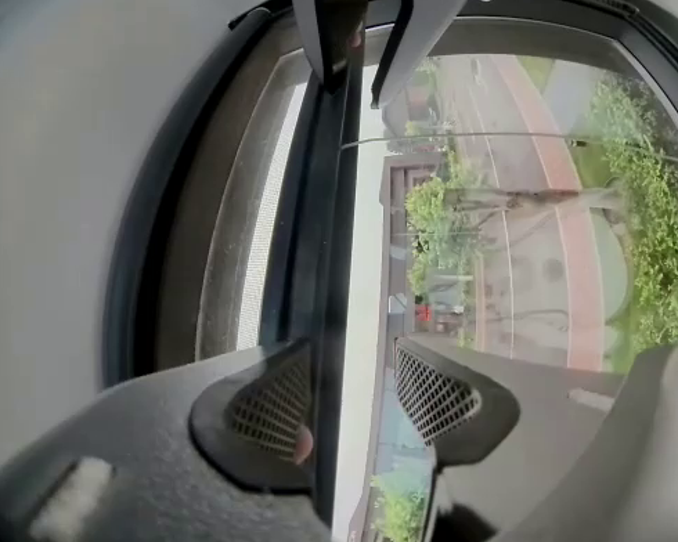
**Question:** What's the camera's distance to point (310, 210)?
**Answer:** About 0.110 metres

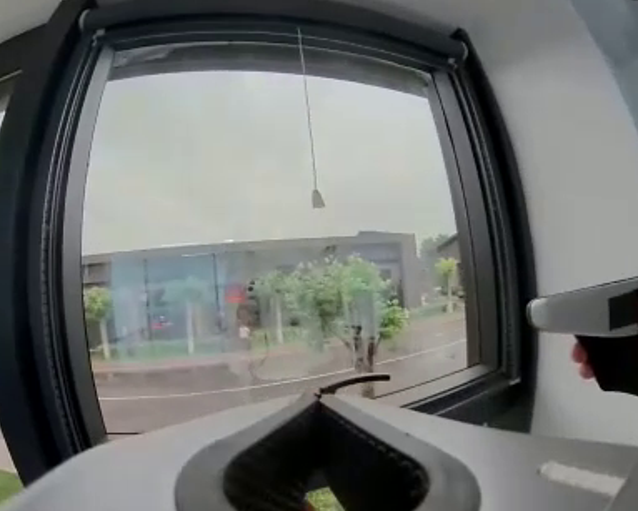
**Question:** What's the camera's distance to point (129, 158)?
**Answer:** About 0.333 metres

